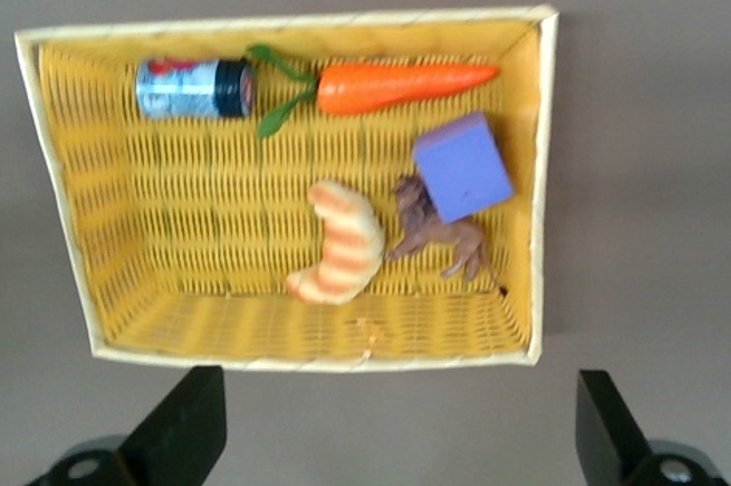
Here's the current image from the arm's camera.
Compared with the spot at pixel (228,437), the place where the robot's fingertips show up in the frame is higher.
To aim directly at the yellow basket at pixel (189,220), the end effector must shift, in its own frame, down.
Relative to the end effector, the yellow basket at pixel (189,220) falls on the left.
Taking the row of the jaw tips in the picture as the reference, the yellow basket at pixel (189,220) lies above it.
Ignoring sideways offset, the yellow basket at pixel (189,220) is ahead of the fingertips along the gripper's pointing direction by 37.6 centimetres.
